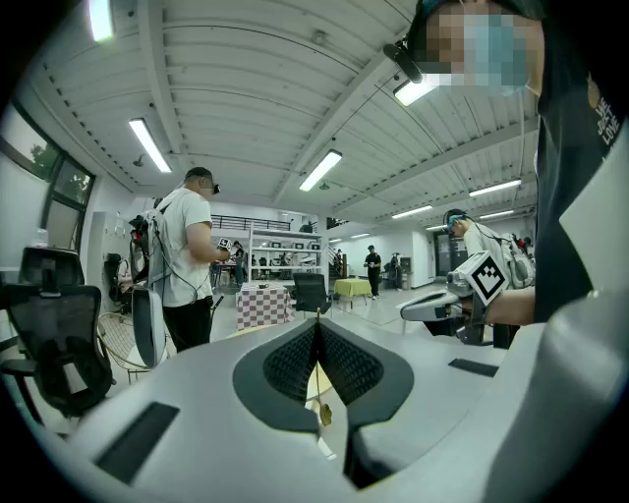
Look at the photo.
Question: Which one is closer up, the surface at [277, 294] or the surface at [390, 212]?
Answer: surface at [277, 294]

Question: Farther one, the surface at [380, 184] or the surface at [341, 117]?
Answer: surface at [380, 184]

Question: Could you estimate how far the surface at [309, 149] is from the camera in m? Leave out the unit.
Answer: 2.11

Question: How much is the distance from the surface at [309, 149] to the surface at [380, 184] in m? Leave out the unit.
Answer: 2.18

